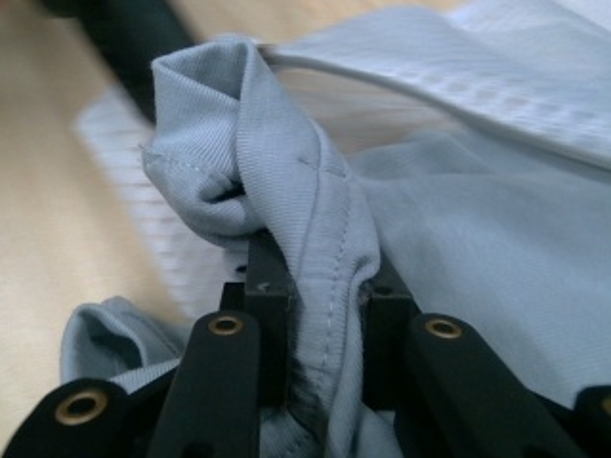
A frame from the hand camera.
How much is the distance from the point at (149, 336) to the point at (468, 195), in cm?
12.6 cm.
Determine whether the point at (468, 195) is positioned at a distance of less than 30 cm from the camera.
Yes.
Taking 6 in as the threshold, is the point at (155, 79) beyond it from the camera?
No.
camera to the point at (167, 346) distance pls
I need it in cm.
10.1 cm.
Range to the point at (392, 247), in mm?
144 mm.
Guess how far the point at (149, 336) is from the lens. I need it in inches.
3.9 in.
